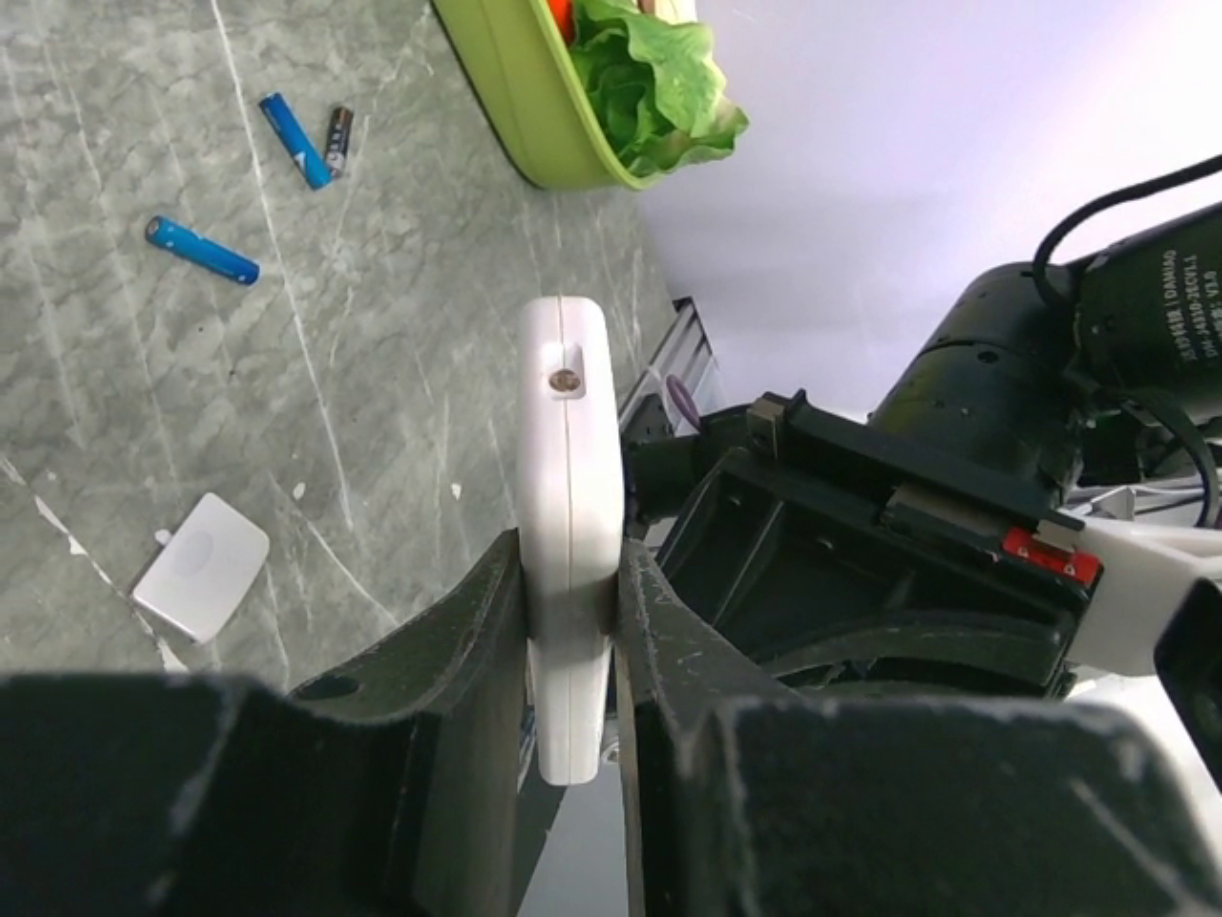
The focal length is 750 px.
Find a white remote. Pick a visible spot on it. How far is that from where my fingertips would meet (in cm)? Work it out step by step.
Where the fingertips would meet: at (578, 552), depth ≈ 14.9 cm
White remote: at (569, 469), depth ≈ 11.4 cm
Ahead = object depth - fingertip depth = 11.4 - 14.9 = -3.5 cm
Right of the fingertips ≈ 0.0 cm
Down from the fingertips ≈ -1.7 cm
Straight-line distance = √(ahead² + right² + down²) = √((-3.5)² + 0.0² + (-1.7)²) = 3.9 cm
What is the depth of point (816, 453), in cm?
21.1
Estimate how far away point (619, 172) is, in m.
0.50
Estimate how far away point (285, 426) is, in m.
0.32
